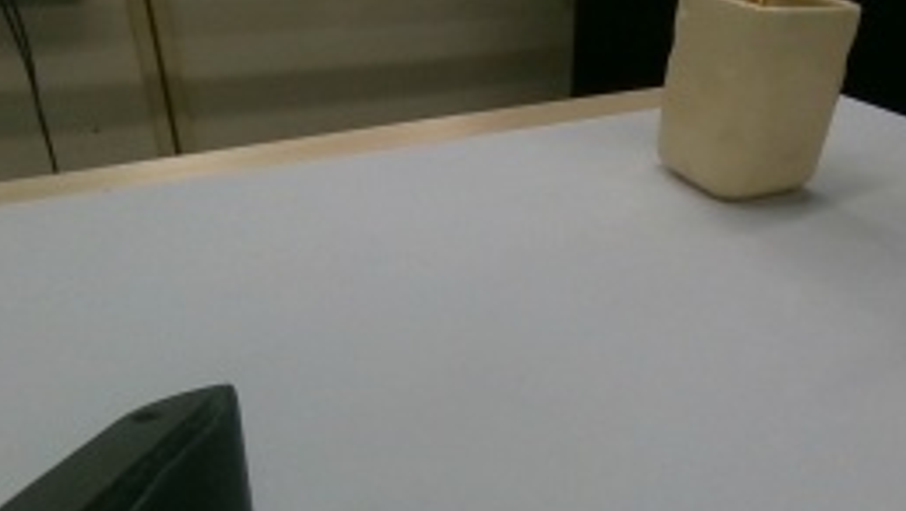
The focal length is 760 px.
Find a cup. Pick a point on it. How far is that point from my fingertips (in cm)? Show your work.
Where the fingertips would meet: at (600, 411), depth ≈ 11.4 cm
Cup: at (753, 78), depth ≈ 41.4 cm
Ahead = object depth − fingertip depth = 41.4 − 11.4 = 30.0 cm
Right of the fingertips ≈ 11.0 cm
Down from the fingertips ≈ -16.2 cm
Total distance = √(ahead² + right² + down²) = √(30.0² + 11.0² + (-16.2)²) = 35.8 cm
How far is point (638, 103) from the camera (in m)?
0.691
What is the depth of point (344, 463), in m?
0.252
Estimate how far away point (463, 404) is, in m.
0.282
